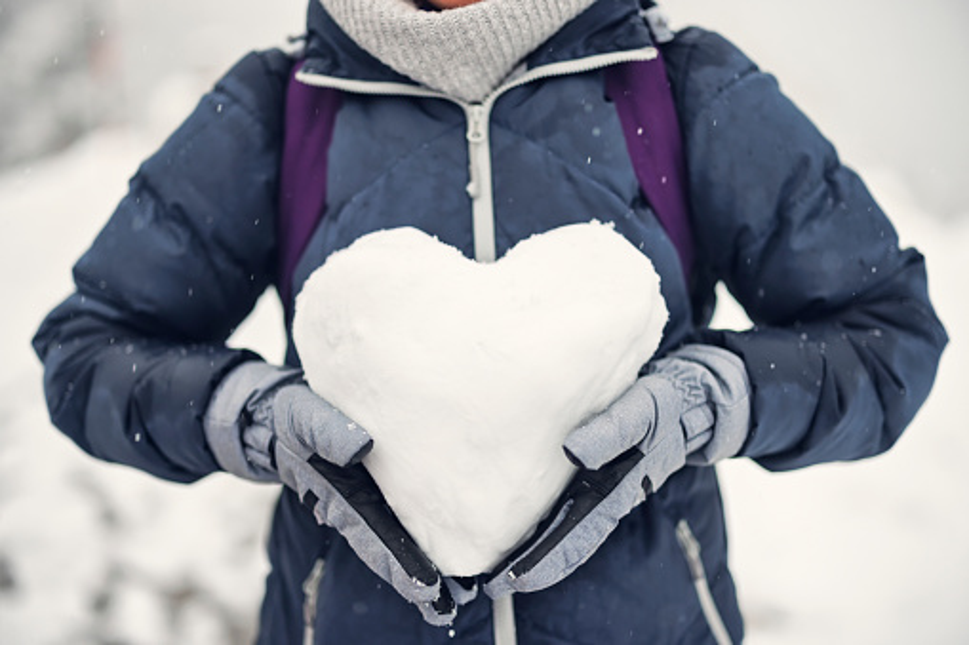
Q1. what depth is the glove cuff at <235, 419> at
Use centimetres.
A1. 101.7cm, roughly.

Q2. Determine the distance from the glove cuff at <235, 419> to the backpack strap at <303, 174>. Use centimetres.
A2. It comes to 18.9cm.

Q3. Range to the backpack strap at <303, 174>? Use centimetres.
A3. I'd estimate 103.9cm.

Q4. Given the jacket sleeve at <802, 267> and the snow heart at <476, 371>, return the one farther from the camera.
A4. Farther: the jacket sleeve

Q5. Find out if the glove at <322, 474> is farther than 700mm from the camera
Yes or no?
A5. yes

